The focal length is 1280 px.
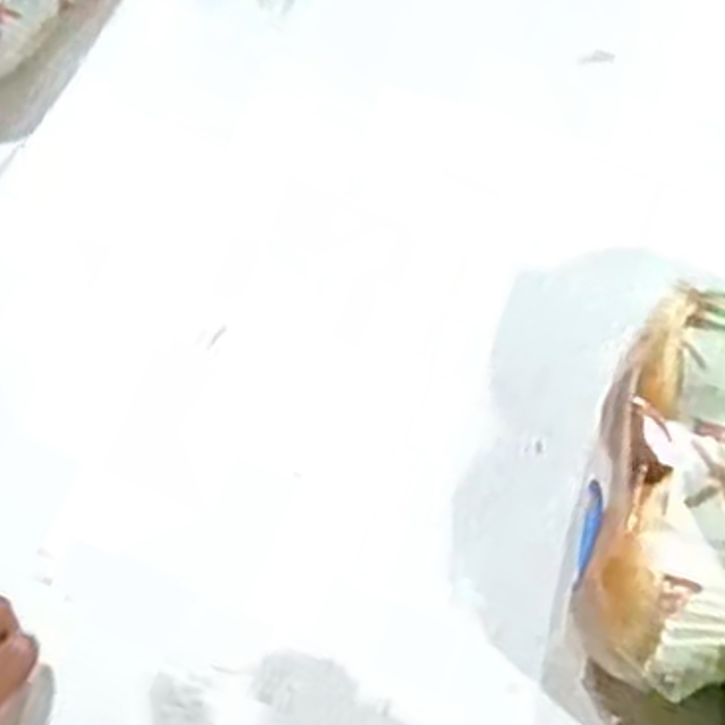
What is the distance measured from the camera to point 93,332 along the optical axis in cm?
56.5

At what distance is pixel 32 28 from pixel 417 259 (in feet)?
0.71

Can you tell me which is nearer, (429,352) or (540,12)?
(429,352)

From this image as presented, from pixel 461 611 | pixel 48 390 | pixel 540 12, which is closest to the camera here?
pixel 461 611

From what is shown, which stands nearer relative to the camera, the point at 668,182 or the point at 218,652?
the point at 218,652

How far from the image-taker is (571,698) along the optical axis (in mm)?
473

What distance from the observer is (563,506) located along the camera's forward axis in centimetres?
50.2

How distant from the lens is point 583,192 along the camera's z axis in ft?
1.85

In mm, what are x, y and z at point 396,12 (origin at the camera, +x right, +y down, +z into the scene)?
(17, -175, 627)

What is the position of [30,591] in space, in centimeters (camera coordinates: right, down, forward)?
(-12.9, 8.8, 51.5)

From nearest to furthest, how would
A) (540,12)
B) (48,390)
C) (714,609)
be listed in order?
(714,609) < (48,390) < (540,12)

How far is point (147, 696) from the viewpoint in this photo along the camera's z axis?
49.2cm

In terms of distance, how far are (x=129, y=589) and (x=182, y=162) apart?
0.664ft

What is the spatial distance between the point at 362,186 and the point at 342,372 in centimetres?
9.4

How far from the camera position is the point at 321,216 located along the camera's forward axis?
0.58 metres

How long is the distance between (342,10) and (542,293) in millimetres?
195

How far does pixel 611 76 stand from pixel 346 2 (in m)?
0.14

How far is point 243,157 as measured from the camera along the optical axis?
1.963 ft

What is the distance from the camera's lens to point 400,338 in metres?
0.55

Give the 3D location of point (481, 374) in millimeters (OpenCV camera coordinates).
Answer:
(49, 5, 531)

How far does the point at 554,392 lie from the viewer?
0.52 metres

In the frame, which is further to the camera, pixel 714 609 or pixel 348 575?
pixel 348 575

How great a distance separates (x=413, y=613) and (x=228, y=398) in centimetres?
12.0
